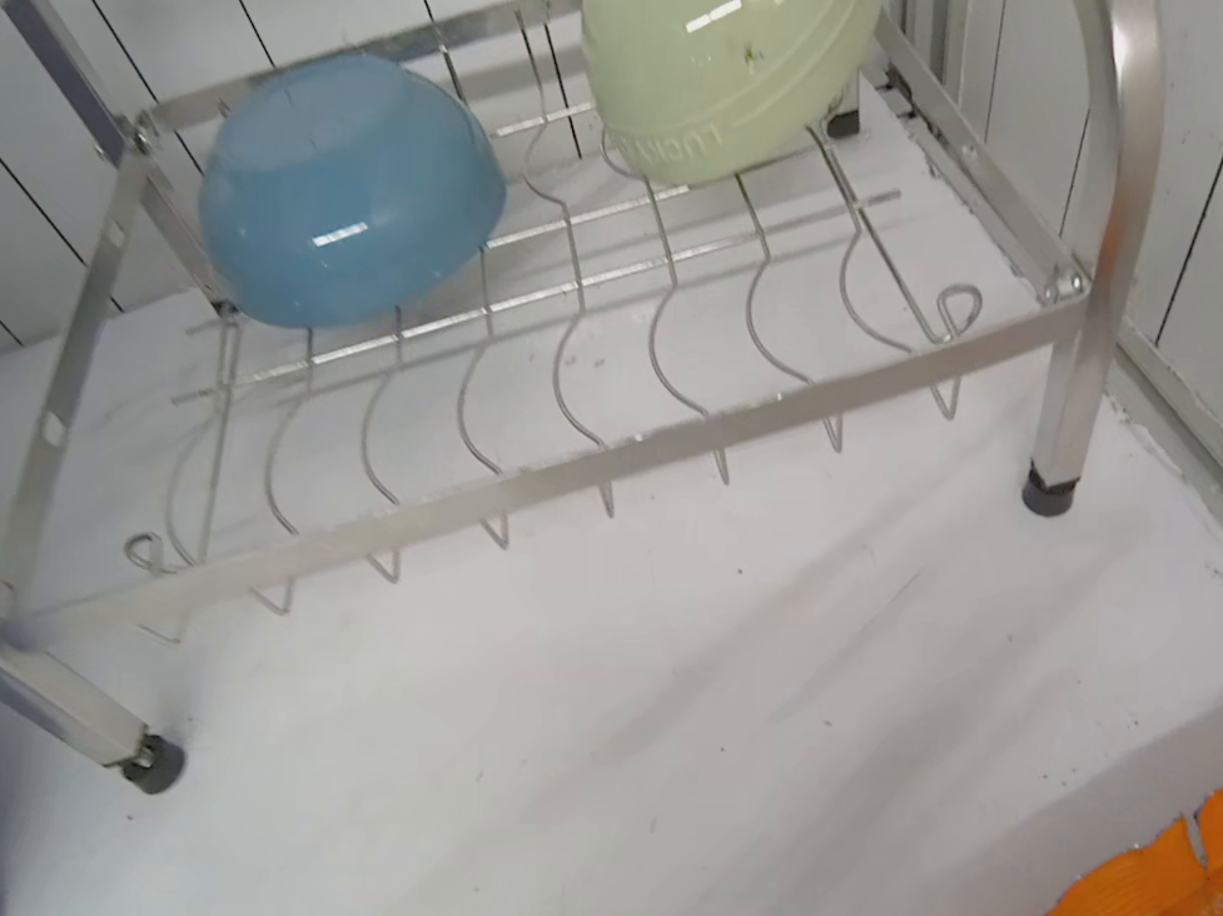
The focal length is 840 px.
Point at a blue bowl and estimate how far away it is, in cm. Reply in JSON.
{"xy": [349, 180], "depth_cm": 28.5}
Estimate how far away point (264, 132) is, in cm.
29.7
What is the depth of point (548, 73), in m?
0.406
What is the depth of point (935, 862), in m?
0.227
